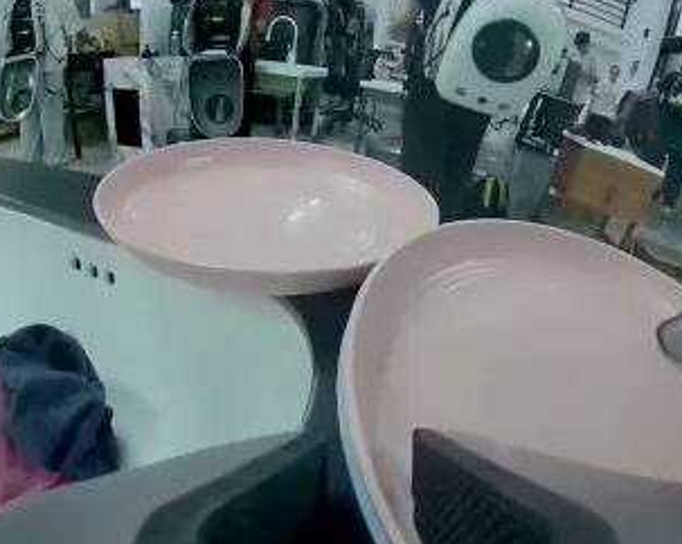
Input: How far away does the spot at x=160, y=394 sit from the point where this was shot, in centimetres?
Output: 22.9 centimetres
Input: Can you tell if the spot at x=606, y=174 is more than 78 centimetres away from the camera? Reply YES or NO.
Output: YES
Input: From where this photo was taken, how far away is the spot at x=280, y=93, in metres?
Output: 2.123 metres
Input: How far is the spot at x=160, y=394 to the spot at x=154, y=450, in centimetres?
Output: 4.1 centimetres
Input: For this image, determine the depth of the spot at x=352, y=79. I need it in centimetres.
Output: 258.3 centimetres
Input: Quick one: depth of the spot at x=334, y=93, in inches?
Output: 105.4 inches
